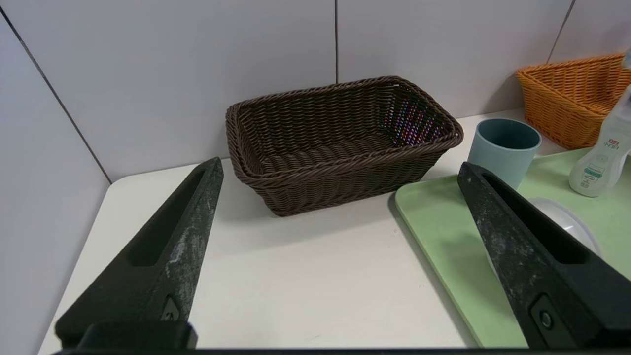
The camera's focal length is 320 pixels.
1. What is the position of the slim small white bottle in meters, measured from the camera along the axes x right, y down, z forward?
[0.367, -0.011, 0.409]
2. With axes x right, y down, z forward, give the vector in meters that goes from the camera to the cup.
[0.249, -0.059, 0.410]
